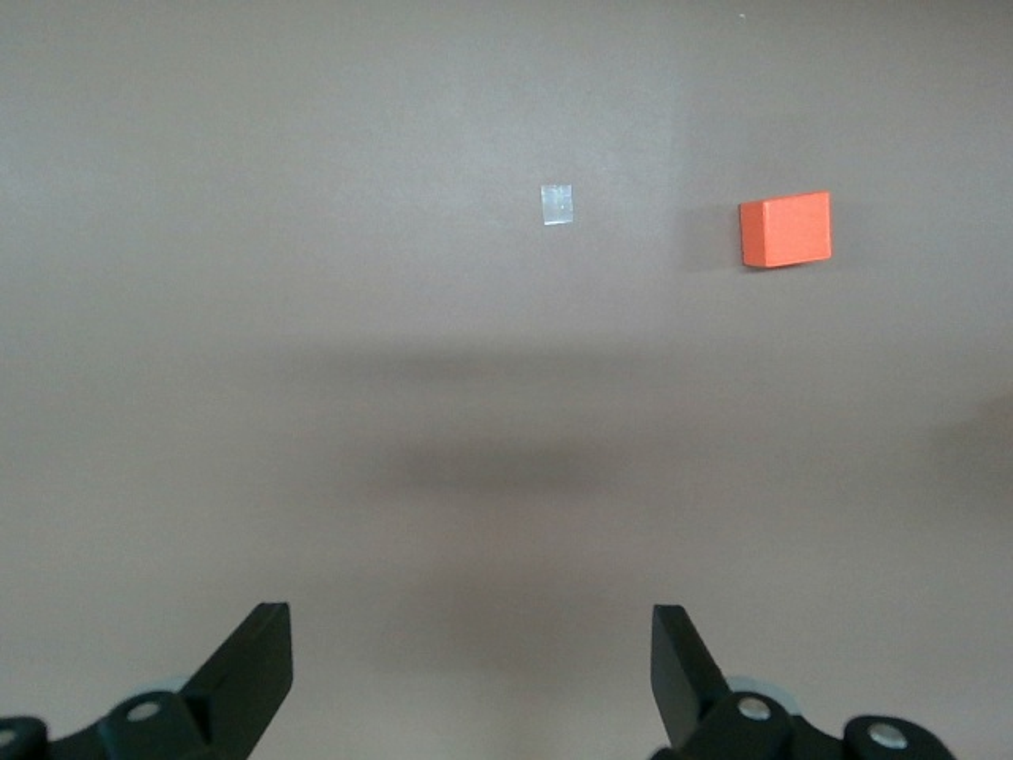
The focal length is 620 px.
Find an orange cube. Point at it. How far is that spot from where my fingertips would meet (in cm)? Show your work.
Where the fingertips would meet: at (472, 618), depth ≈ 16.4 cm
Orange cube: at (785, 230), depth ≈ 45.0 cm
Forward = object depth - fingertip depth = 45.0 - 16.4 = 28.6 cm
Right of the fingertips ≈ 21.3 cm
Down from the fingertips ≈ -17.8 cm
Straight-line distance = √(forward² + right² + down²) = √(28.6² + 21.3² + (-17.8)²) = 39.9 cm
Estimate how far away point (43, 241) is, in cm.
49.8
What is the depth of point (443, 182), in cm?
48.8
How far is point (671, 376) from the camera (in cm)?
52.4
